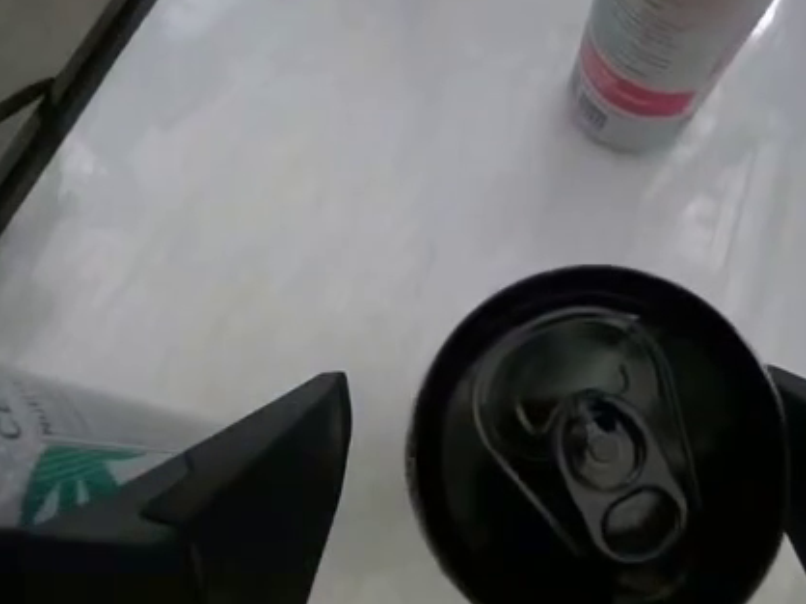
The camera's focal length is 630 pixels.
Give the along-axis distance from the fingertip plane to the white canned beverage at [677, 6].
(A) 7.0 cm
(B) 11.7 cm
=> B
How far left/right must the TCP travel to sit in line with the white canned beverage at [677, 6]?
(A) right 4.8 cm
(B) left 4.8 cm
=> A
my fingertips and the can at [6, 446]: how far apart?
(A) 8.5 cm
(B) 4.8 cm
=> A
